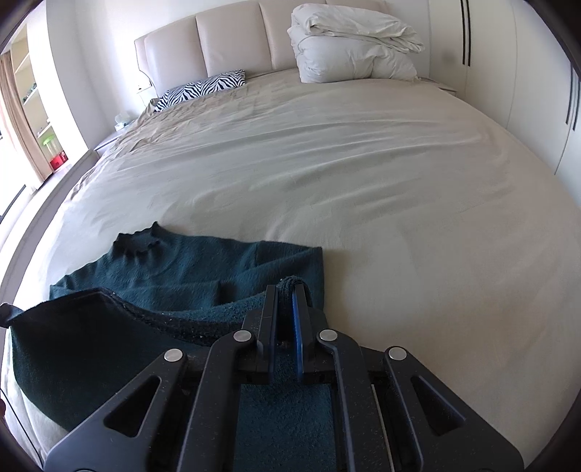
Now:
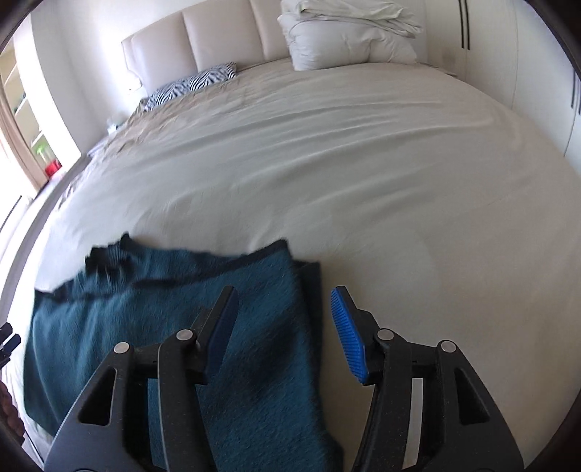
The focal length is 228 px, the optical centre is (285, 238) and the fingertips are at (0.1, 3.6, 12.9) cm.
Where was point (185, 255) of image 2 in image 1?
[213, 240]
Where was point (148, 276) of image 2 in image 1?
[178, 258]
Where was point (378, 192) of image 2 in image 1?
[369, 198]
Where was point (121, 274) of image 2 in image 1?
[150, 257]
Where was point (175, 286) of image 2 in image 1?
[204, 263]
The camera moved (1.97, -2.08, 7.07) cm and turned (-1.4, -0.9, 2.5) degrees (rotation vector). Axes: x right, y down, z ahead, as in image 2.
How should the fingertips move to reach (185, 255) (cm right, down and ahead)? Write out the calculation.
Same point in image 1: (213, 240)
Lens distortion: too large to triangulate
Estimated depth ≈ 24.0 cm
Right of the camera ≈ -11.3 cm
Down from the camera ≈ 1.9 cm
Offset = (right, down, depth) - fingertips = (-11.3, 1.9, 24.0) - (0.1, 3.6, 12.9) = (-11.4, -1.7, 11.1) cm
If I closed now, would that point be between the fingertips? no
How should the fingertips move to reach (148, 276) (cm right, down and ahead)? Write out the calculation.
Same point in image 1: (178, 258)
Lens distortion: too large to triangulate
Estimated depth ≈ 22.9 cm
Right of the camera ≈ -16.0 cm
Down from the camera ≈ 4.5 cm
Offset = (right, down, depth) - fingertips = (-16.0, 4.5, 22.9) - (0.1, 3.6, 12.9) = (-16.1, 0.9, 10.0) cm
If I closed now, would that point be between the fingertips? no
